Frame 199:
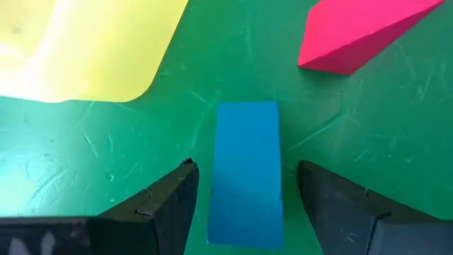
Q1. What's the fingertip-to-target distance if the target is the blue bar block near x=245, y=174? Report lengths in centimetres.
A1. 1.7 centimeters

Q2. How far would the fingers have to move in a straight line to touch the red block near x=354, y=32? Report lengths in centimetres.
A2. 6.9 centimeters

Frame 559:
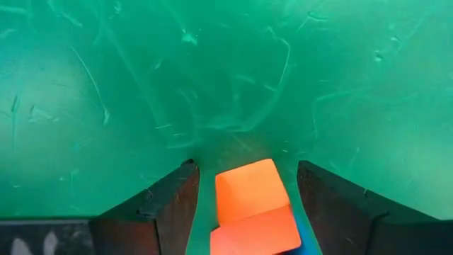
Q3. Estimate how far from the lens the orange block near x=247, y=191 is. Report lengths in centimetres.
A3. 10.2 centimeters

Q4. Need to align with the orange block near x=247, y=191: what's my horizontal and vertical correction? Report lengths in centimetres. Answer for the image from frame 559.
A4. Left 0.1 centimeters, down 0.5 centimeters

